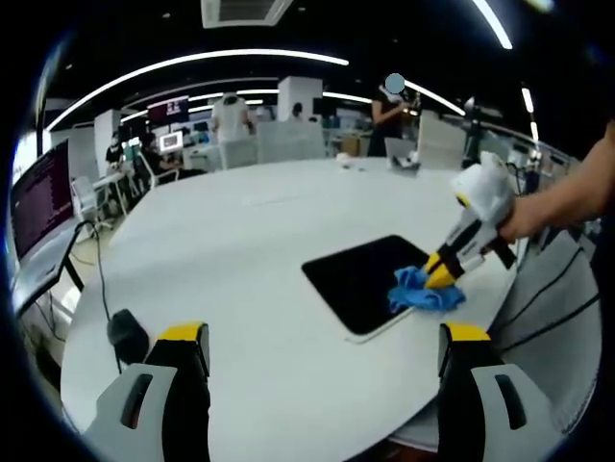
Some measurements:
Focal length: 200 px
the blue cleaning cloth @ (423, 292) depth from viewpoint: 0.25 m
camera distance the white table @ (231, 250) minus the point at (447, 329): 0.28 m
further back: the point at (198, 269) or the point at (196, 308): The point at (198, 269)
real distance the blue cleaning cloth @ (423, 292) to the white table @ (231, 250): 0.33 m
the point at (207, 276) z-depth: 0.30 m
camera depth of the point at (241, 244): 0.38 m
spatial distance the point at (447, 329) to the point at (198, 269): 0.36 m
depth to the point at (356, 115): 4.69 m
